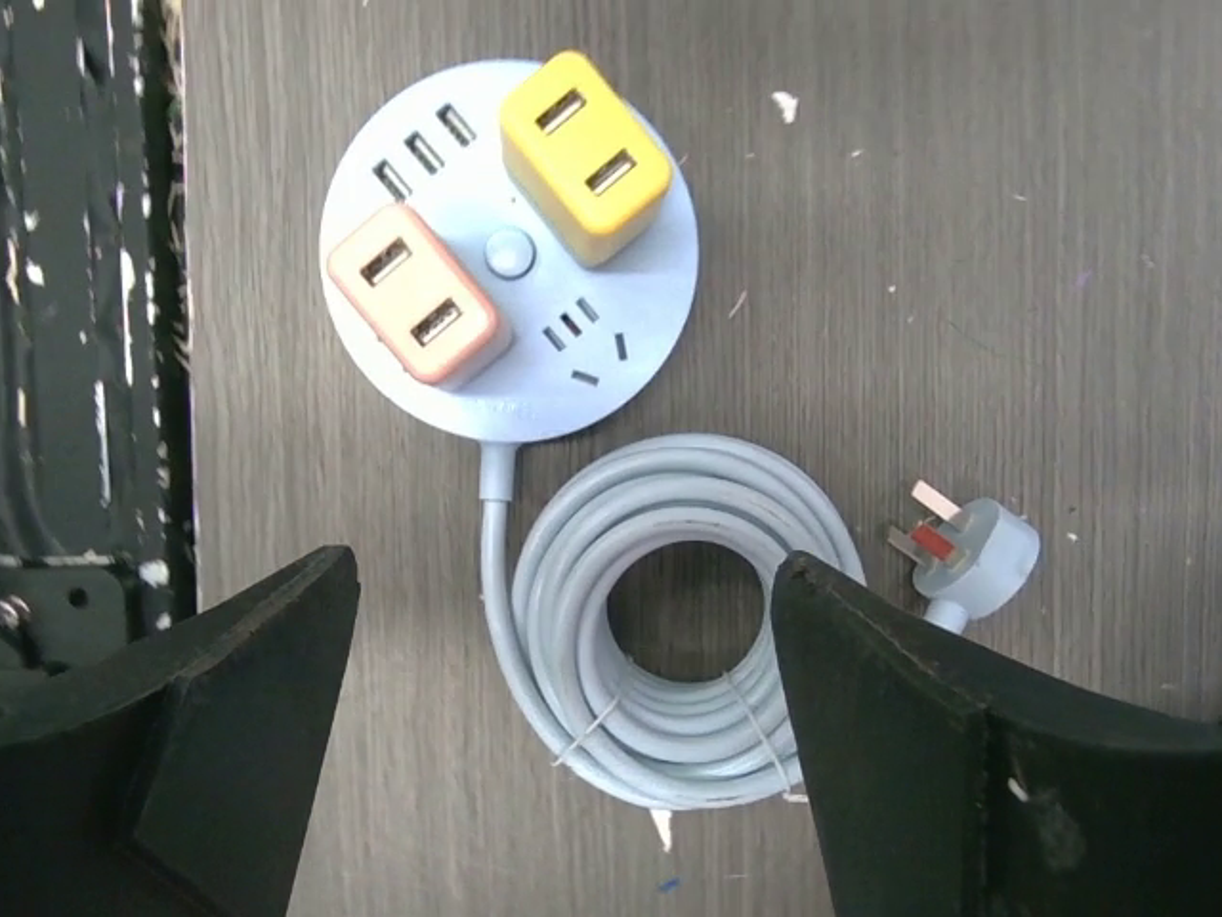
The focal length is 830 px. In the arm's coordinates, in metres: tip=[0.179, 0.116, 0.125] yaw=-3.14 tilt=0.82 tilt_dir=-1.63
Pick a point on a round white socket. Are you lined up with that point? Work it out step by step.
Round white socket: at (598, 319)
Going straight down, the gripper lands at: (539, 509)
Offset right in the image ~ 0.017 m
Offset up in the image ~ 0.056 m
Image right, in the arm's axes = (cos(yaw), sin(yaw)) = (cos(-3.14), sin(-3.14)) = (-1.000, -0.002)
Image up, in the arm's axes = (-sin(yaw), cos(yaw)) = (0.002, -1.000)
Move = offset right * image right + offset up * image up = 0.017 * (-1.000, -0.002) + 0.056 * (0.002, -1.000) = (-0.017, -0.056) m
New position = tip + move = (0.179, 0.116) + (-0.017, -0.056) = (0.162, 0.060) m
Distance to move = sqrt((-0.017)**2 + (-0.056)**2) = 0.059 m
Lined up (within 0.02 m)? 0.059 >= 0.02, so no
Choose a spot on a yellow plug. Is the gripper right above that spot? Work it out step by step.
Yellow plug: at (587, 163)
Going straight down, the gripper lands at: (539, 509)
Offset right in the image ~ 0.010 m
Offset up in the image ~ 0.086 m
Image right, in the arm's axes = (cos(yaw), sin(yaw)) = (cos(-3.14), sin(-3.14)) = (-1.000, -0.002)
Image up, in the arm's axes = (-sin(yaw), cos(yaw)) = (0.002, -1.000)
Move = offset right * image right + offset up * image up = 0.010 * (-1.000, -0.002) + 0.086 * (0.002, -1.000) = (-0.010, -0.086) m
New position = tip + move = (0.179, 0.116) + (-0.010, -0.086) = (0.169, 0.030) m
Distance to move = sqrt((-0.010)**2 + (-0.086)**2) = 0.087 m
Lined up (within 0.02 m)? 0.087 >= 0.02, so no
